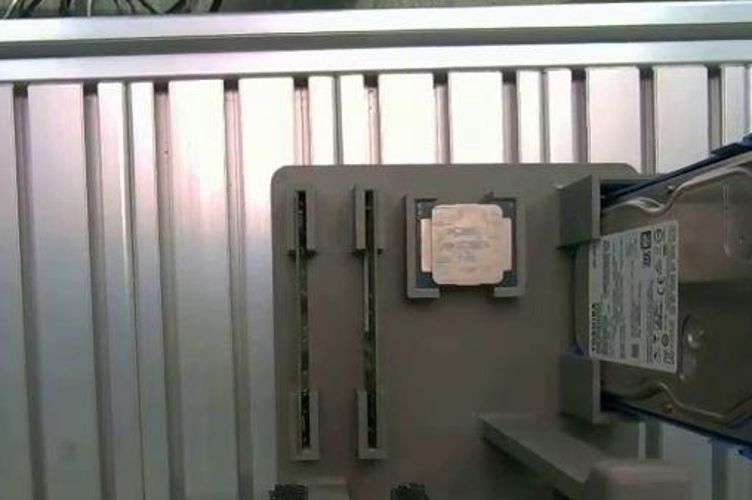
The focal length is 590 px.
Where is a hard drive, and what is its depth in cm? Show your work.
Location: (681, 286)
Opposite edges: (683, 173), (683, 425)
Span in pixels = 425 − 173 = 252 px
True span ≈ 10.1 cm
Distance = focal length × true span ÷ span in pixels = 590 × 10.1 ÷ 252 = 23.6 cm
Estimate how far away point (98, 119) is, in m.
0.332
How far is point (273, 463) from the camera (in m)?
0.333
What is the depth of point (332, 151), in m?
0.332
